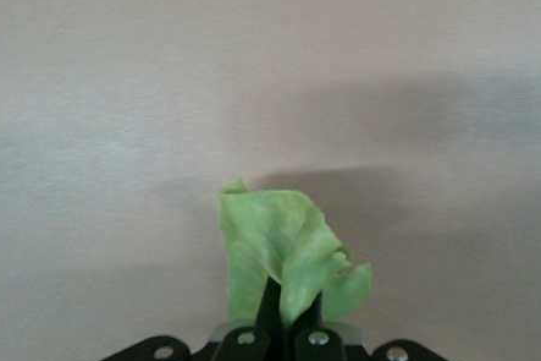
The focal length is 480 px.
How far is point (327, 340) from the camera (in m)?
0.12
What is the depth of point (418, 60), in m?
0.20
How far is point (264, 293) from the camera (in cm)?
14.9
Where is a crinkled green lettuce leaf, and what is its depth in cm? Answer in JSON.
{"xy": [283, 256], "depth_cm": 14.2}
